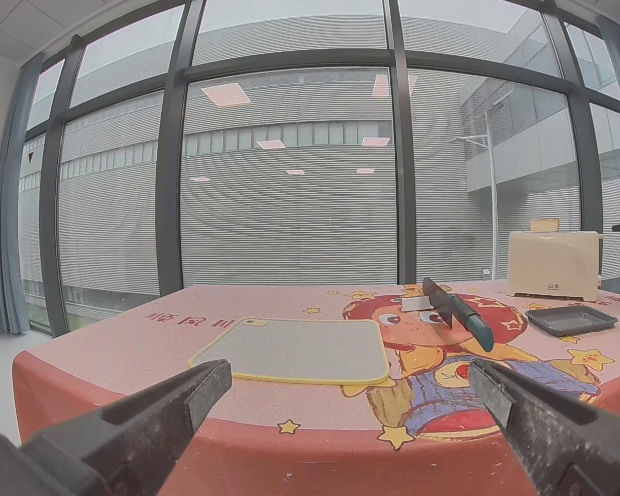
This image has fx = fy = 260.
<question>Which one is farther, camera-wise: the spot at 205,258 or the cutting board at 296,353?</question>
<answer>spot at 205,258</answer>
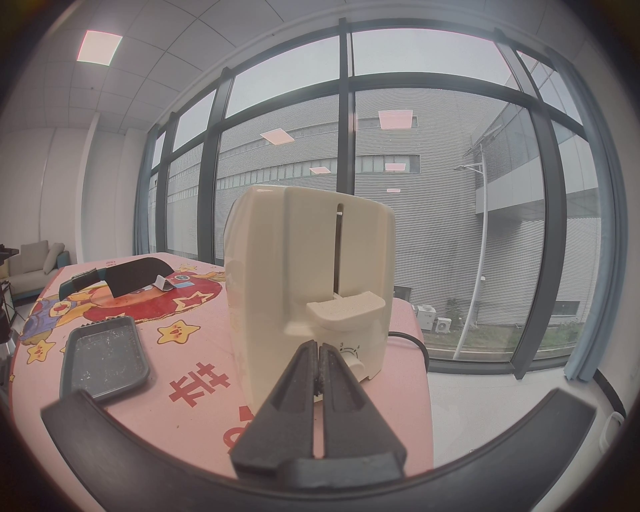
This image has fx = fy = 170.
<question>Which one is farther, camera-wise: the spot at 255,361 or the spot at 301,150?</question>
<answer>spot at 301,150</answer>
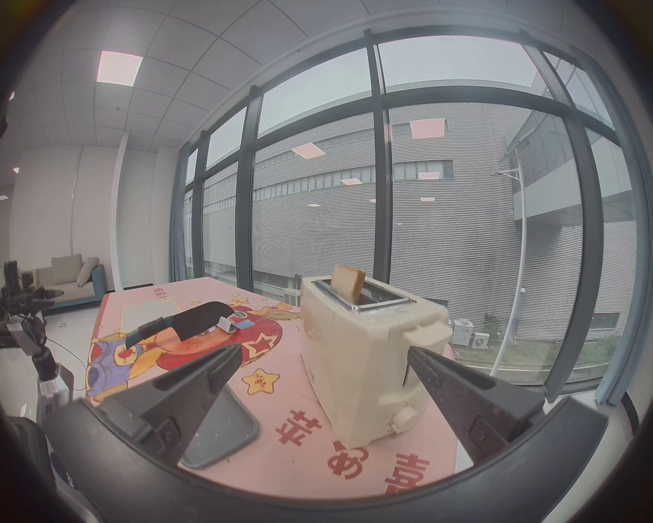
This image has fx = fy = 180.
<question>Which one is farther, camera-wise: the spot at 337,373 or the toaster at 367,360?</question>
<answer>spot at 337,373</answer>
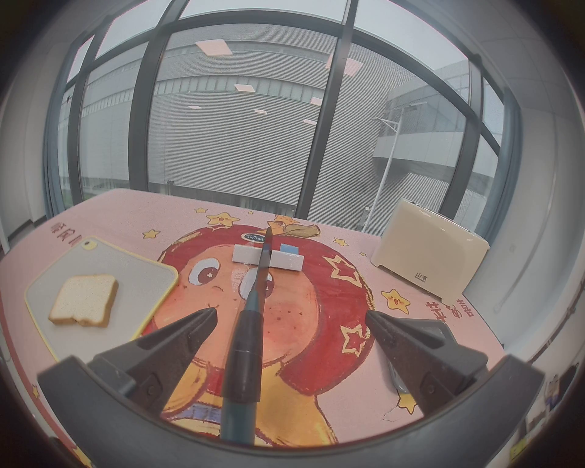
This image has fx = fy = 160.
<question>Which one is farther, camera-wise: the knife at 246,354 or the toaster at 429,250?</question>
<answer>toaster</answer>
